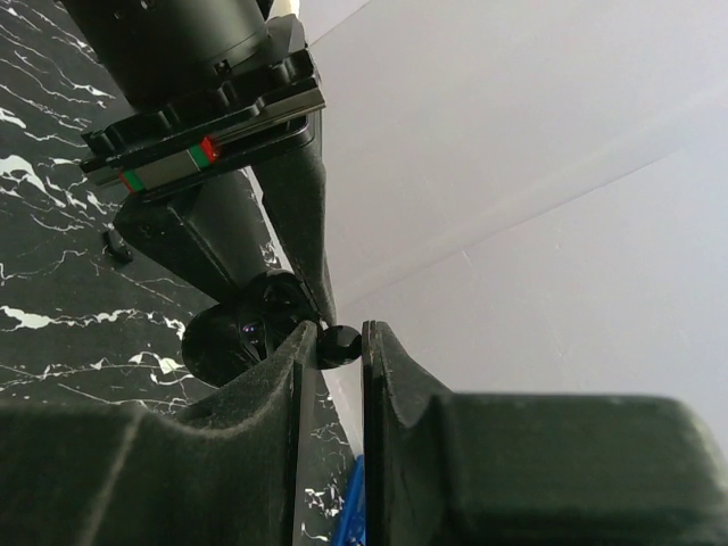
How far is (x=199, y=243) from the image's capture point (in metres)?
0.153

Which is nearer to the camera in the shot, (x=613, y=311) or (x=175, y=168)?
(x=175, y=168)

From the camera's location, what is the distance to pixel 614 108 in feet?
1.767

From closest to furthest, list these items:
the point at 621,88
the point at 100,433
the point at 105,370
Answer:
1. the point at 100,433
2. the point at 105,370
3. the point at 621,88

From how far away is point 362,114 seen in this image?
66.6 centimetres

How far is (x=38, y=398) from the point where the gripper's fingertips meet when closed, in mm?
234

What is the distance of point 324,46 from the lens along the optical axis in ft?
2.301

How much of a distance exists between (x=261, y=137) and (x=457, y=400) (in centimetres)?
12.0

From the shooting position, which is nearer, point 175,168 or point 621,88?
point 175,168

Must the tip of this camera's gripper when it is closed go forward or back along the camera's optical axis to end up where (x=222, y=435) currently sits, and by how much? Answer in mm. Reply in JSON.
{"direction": "back", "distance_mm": 105}

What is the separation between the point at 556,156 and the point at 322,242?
1.625ft

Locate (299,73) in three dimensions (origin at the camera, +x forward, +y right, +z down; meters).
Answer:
(0.131, -0.019, -0.060)

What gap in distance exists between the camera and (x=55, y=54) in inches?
17.17

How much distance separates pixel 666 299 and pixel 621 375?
0.097m

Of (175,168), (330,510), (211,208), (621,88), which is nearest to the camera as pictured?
(175,168)

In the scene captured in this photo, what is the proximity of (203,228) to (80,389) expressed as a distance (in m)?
0.218

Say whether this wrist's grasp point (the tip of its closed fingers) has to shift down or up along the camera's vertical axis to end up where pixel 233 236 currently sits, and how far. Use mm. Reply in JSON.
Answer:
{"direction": "up", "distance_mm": 33}

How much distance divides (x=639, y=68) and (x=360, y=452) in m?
0.588

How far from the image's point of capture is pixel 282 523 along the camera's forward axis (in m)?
0.074

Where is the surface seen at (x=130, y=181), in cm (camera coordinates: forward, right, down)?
(13.8, -7.3, -3.0)

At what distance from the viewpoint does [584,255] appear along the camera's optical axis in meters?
0.532

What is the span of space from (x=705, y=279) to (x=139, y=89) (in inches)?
21.99

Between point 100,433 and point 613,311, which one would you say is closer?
point 100,433

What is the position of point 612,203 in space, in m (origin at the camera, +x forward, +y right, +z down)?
(0.527, 0.294, -0.088)

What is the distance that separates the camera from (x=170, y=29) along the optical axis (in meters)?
0.131

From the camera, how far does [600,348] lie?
512 millimetres

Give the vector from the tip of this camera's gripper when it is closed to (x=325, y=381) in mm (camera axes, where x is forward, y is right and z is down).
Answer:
(450, -44, 123)
